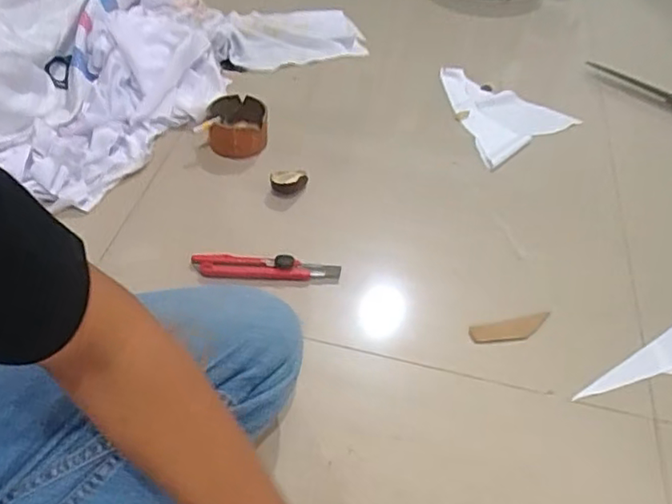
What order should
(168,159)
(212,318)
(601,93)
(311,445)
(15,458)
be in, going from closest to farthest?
(15,458) → (212,318) → (311,445) → (168,159) → (601,93)

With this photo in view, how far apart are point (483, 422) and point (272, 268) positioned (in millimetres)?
274

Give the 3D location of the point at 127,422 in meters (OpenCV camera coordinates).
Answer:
(-0.130, 0.105, 0.363)

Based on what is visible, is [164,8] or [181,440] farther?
[164,8]

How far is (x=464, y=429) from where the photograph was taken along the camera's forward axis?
59.9cm

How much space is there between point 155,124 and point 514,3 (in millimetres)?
816

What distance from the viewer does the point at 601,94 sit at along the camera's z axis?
1.07 m

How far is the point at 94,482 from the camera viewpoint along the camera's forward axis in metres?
0.42

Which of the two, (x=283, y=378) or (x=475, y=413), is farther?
(x=475, y=413)

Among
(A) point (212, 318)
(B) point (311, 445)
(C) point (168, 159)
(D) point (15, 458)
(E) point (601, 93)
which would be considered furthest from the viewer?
(E) point (601, 93)

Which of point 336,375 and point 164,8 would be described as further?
point 164,8

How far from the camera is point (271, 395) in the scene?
0.50 meters

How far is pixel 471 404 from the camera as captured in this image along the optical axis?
2.022ft

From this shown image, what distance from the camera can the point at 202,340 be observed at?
0.47m

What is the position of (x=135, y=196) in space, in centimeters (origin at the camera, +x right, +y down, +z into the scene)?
(-26.5, -7.2, 77.9)

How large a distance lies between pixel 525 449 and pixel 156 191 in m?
0.53

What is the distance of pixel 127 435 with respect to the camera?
1.207ft

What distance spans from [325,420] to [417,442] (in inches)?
3.49

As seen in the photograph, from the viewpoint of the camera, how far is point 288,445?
57.1 cm

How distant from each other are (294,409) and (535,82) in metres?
1.13

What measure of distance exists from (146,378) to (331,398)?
0.29 m

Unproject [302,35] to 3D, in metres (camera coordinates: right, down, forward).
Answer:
(-0.067, -0.390, 1.116)

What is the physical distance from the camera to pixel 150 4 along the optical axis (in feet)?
3.33
